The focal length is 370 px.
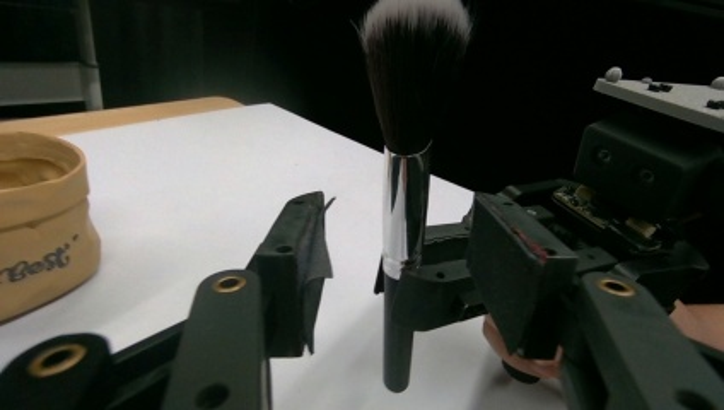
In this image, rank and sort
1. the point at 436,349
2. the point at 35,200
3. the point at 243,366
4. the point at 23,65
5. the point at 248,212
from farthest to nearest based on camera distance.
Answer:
the point at 23,65 → the point at 248,212 → the point at 436,349 → the point at 35,200 → the point at 243,366

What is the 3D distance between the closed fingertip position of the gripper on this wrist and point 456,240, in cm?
7.2

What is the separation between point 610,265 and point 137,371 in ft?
0.579

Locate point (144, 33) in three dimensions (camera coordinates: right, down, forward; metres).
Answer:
(-1.053, -0.836, 1.753)

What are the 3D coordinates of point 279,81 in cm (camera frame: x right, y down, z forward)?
(-33.1, -49.6, 144.3)

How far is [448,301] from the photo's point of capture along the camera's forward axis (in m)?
0.157

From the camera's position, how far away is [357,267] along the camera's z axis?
0.305 meters

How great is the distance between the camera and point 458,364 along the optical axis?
24.3cm

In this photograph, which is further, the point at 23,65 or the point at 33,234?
the point at 23,65

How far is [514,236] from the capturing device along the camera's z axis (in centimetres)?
7.9

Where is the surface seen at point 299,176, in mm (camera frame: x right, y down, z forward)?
(-72, -34, 414)

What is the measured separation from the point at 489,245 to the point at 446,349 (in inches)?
7.33

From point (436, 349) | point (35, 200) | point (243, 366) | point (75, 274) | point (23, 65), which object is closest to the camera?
point (243, 366)

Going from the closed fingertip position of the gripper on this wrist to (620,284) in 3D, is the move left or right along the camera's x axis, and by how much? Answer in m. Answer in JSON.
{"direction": "right", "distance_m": 0.037}

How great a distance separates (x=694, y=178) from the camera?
0.506ft

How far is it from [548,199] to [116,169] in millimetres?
358

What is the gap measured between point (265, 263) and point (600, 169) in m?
0.178

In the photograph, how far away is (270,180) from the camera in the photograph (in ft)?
1.283

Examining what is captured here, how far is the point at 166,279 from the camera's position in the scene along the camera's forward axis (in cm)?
24.5

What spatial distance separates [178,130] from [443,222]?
330 millimetres

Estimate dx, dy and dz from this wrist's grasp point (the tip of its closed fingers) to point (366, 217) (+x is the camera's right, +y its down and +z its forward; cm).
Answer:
(-0.7, 0.5, 26.3)

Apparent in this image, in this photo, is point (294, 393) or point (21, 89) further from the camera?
point (21, 89)

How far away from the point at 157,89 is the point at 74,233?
6.763 feet

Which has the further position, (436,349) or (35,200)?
(436,349)

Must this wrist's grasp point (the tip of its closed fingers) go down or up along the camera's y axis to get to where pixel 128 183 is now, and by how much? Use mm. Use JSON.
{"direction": "up", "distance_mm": 27}

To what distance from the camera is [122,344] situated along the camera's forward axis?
0.199 m

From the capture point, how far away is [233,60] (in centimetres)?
135.5
